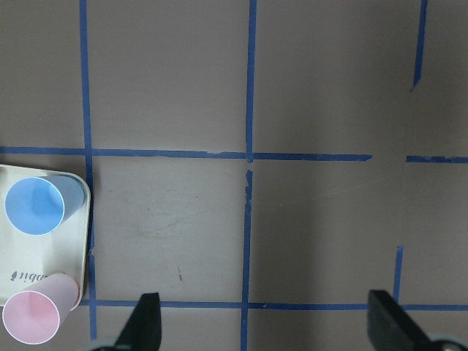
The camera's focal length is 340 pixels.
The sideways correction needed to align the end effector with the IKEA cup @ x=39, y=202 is 30 centimeters to the left.
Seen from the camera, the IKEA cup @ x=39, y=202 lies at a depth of 49 centimeters.
